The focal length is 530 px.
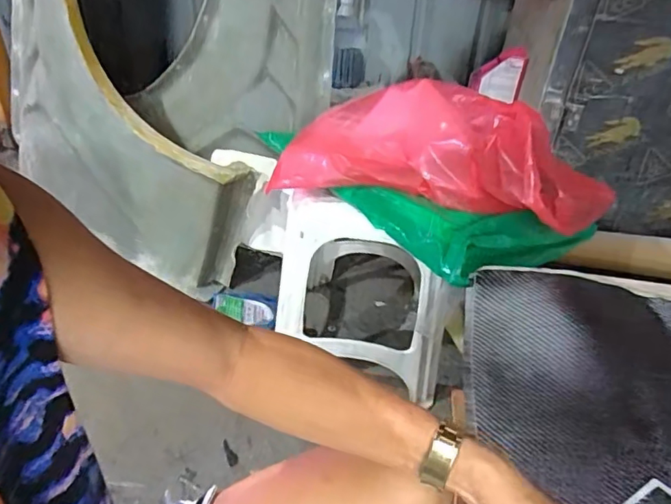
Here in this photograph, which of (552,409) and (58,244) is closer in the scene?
(58,244)

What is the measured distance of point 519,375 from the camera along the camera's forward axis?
66.0 centimetres

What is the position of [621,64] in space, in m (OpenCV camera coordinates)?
(0.591, -0.387, 1.096)

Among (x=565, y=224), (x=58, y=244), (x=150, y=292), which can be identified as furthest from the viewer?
(x=565, y=224)

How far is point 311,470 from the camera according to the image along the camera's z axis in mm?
473

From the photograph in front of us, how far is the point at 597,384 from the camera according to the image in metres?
0.64

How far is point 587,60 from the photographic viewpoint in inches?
43.31

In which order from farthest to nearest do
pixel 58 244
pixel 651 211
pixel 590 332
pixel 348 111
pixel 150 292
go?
pixel 651 211 → pixel 348 111 → pixel 590 332 → pixel 150 292 → pixel 58 244

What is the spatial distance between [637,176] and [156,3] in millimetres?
1588

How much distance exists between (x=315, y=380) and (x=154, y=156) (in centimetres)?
98.1

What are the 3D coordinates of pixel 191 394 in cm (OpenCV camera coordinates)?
(-29.0, 28.7, 106.9)

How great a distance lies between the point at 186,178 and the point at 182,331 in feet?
3.13

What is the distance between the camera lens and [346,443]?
0.42m

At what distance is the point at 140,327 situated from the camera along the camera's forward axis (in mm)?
348

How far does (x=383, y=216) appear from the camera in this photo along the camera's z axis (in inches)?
33.22

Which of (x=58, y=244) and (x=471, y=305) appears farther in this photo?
(x=471, y=305)

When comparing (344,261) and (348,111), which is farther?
(344,261)

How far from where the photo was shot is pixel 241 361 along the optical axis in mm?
425

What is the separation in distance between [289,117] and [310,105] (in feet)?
0.34

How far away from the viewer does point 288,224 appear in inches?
52.18

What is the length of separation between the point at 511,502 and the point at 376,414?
11.0cm

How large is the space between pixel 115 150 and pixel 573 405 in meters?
1.12

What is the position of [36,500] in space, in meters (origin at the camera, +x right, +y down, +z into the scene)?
(-0.188, 0.156, 0.332)
